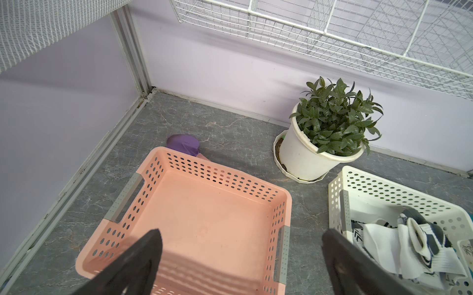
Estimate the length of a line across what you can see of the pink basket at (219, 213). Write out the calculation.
Real size ≈ 30.0 cm
Opposite edges: (110, 208), (287, 254)
Size in the image = √((287 - 110)² + (254 - 208)²) = 183 px
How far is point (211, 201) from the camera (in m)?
0.38
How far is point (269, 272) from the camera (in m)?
0.30
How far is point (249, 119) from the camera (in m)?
0.54
